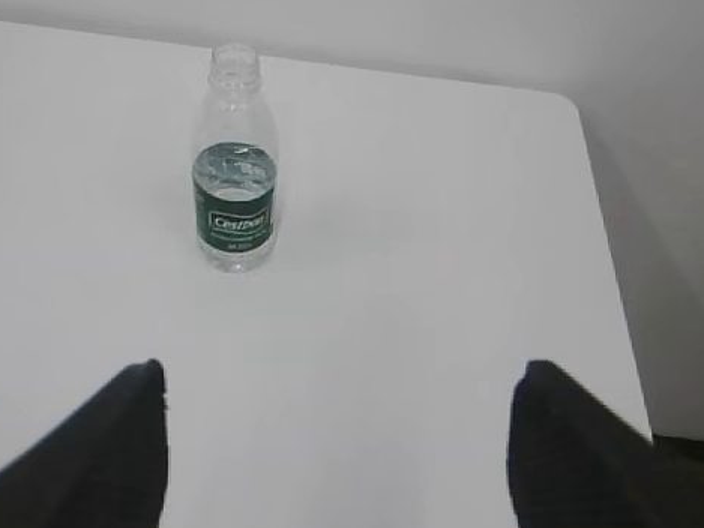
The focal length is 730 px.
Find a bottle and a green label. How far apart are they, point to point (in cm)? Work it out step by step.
Bottle: pixel (234, 137), depth ≈ 46.8 cm
Green label: pixel (234, 227), depth ≈ 51.3 cm
Difference across the image ≈ 5.7 cm
Depth difference = 51.3 − 46.8 = 4.5 cm
Total distance = √(difference across the image² + depth difference²) = √(5.7² + 4.5²) = 7.3 cm
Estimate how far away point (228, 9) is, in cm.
72.0
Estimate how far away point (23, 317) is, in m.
0.506
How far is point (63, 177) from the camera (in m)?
0.596
